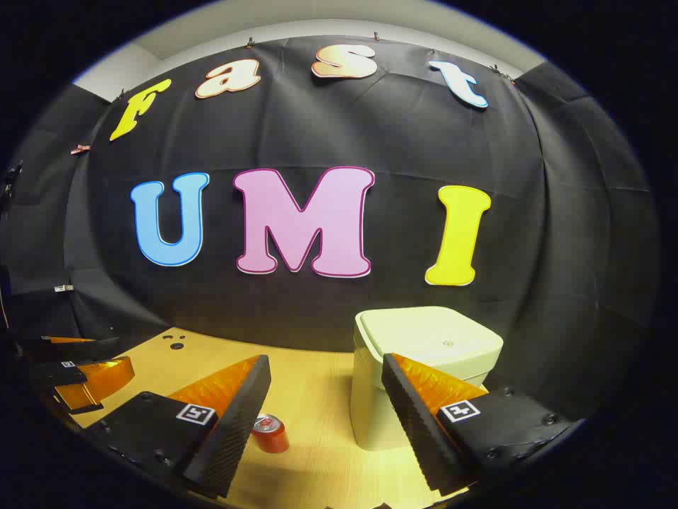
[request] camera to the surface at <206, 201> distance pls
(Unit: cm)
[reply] 52.3
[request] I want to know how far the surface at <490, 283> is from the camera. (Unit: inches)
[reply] 23.2
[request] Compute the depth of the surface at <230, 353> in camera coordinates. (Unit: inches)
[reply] 25.3
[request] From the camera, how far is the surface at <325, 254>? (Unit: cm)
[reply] 57.2
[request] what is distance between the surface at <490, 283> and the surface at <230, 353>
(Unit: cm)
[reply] 88.5
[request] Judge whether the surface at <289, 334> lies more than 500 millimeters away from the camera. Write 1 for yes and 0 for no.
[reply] 1
